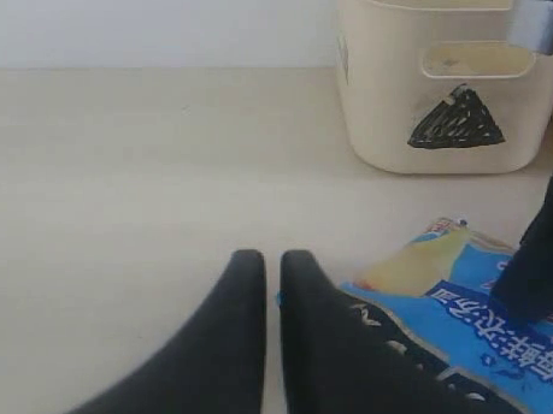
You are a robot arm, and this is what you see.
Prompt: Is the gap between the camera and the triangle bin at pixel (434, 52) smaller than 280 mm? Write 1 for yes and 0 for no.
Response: 0

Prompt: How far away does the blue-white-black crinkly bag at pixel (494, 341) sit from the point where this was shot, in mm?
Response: 264 mm

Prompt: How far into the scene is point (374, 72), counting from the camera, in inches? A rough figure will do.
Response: 17 in

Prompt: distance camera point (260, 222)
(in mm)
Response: 418 mm

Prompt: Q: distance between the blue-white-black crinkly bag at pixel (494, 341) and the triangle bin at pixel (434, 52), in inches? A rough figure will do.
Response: 9 in

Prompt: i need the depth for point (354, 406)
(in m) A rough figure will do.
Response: 0.06 m

